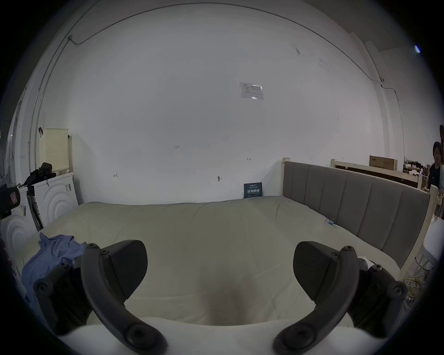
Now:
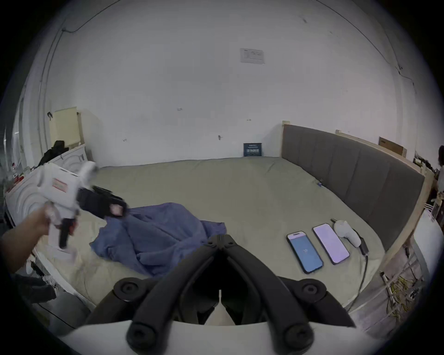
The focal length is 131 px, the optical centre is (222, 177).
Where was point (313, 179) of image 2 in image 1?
[324, 218]
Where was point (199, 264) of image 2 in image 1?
on the gripper
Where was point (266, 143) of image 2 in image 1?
[266, 182]
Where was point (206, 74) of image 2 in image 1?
[205, 110]
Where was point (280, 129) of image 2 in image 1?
[280, 167]
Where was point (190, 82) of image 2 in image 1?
[188, 118]
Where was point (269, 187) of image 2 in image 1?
[283, 234]
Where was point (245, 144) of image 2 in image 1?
[245, 184]
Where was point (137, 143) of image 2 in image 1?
[129, 181]
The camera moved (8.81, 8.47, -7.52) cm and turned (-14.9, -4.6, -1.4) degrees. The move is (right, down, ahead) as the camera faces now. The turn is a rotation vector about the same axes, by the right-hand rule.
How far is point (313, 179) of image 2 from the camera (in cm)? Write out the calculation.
In image 1: (324, 218)
Lens distortion: too large to triangulate
Depth: about 63.6 cm
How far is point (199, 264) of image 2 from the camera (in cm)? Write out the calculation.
In image 1: it moves with the camera, so can't triangulate
Depth: about 6.6 cm
